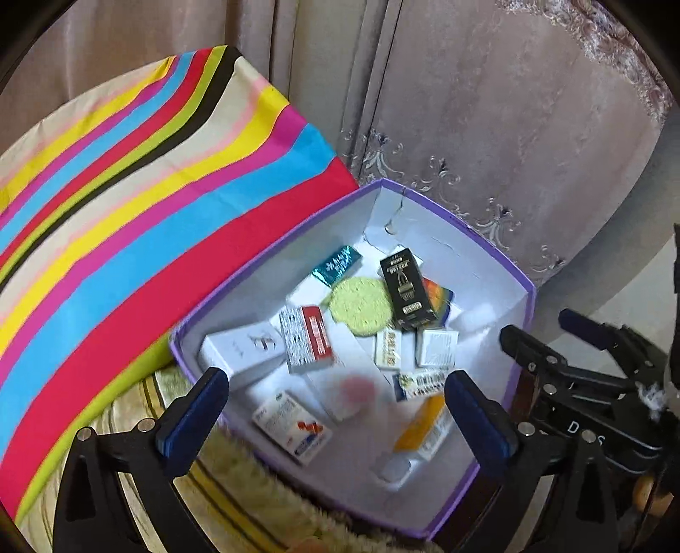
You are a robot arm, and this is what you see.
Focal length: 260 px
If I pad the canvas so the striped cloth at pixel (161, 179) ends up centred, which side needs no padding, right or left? Right.
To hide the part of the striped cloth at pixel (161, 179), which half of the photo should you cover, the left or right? Left.
